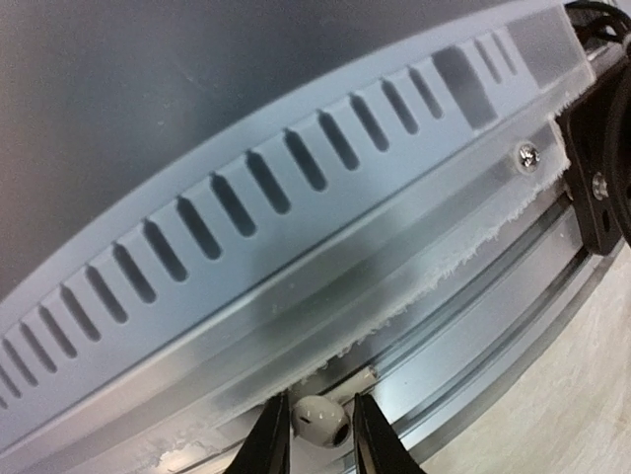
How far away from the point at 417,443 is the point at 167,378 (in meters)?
0.095

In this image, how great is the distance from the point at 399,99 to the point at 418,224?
0.038m

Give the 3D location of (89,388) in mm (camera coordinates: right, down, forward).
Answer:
(-70, 47, 80)

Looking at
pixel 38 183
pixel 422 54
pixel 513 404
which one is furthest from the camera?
pixel 513 404

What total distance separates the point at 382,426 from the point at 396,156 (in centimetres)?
7.3

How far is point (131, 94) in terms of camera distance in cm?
7.6

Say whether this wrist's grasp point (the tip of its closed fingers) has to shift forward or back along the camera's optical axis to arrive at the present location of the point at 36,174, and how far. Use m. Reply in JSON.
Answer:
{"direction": "back", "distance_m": 0.022}

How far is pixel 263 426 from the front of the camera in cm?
7.3

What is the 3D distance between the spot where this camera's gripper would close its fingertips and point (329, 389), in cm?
0.7

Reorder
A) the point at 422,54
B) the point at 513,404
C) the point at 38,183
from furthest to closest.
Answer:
the point at 513,404 > the point at 422,54 > the point at 38,183

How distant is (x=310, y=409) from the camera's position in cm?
9.1

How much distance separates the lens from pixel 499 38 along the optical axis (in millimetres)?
99

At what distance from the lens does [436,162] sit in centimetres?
9.7

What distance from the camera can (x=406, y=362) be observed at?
0.339 ft

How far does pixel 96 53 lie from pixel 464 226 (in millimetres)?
124

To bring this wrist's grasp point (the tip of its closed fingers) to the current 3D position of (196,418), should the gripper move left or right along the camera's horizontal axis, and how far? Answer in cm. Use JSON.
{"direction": "left", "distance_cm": 3.8}

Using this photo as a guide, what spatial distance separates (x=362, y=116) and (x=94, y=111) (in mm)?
76

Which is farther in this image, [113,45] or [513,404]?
[513,404]

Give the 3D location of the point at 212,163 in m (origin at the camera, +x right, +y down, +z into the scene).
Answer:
(-0.027, -0.019, 0.083)

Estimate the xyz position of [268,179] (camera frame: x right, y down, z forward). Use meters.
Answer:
(-0.013, -0.015, 0.087)

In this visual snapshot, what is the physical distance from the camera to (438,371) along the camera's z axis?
0.351ft

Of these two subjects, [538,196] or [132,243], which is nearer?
[132,243]

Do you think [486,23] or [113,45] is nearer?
[113,45]

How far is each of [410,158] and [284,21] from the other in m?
0.055

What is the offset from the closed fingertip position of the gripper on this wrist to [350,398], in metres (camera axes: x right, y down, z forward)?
(0.010, -0.001, 0.006)

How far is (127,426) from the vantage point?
0.273 feet

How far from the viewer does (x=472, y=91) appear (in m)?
0.098
